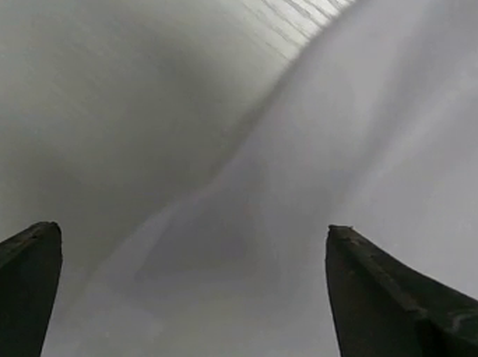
Query: You're trying to reach the white cloth near (474,120). Move left or right?
Result: Right, as far as I can tell.
Query: What's the depth to the white cloth near (474,120), in inches?
Result: Roughly 8.1 in from the viewpoint.
